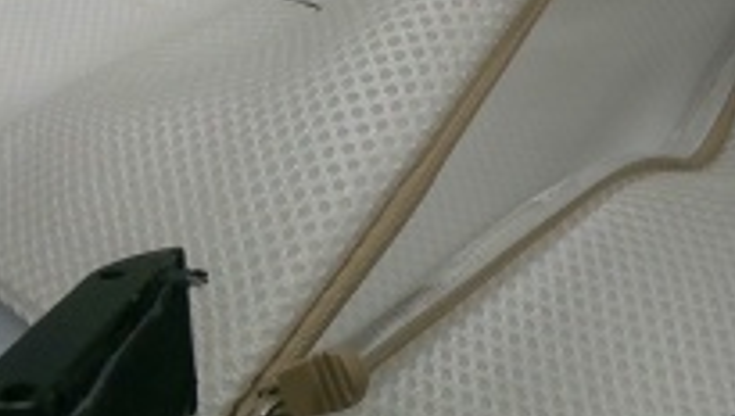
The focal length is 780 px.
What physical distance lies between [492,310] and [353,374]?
41 millimetres

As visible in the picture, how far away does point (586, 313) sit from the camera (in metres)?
0.185

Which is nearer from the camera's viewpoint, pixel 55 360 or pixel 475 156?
pixel 55 360

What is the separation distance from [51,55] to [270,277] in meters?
0.143

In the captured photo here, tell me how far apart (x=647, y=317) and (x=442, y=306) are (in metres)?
0.050

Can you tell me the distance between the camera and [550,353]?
0.178 metres

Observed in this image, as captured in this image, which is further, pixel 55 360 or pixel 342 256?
pixel 342 256

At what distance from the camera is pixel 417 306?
0.186 m

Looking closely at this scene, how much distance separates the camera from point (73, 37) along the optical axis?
27.1 centimetres

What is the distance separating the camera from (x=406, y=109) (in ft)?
0.602

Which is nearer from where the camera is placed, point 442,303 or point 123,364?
point 123,364

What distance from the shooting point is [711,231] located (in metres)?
0.205

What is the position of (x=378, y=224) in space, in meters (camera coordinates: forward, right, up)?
(0.175, 0.003, -0.004)

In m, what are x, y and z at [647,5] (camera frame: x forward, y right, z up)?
(0.265, 0.096, 0.069)

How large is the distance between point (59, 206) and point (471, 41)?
11.6 cm

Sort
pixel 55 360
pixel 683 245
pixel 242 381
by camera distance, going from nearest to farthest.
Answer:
pixel 55 360, pixel 242 381, pixel 683 245

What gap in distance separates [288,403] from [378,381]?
0.073 ft

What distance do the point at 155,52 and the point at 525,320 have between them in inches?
6.07

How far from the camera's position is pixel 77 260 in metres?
0.197

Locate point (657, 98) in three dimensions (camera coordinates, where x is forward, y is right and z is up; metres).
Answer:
(0.244, 0.092, 0.035)

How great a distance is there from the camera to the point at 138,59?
260 millimetres

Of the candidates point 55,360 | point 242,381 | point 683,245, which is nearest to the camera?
point 55,360

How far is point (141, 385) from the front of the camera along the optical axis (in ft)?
0.265
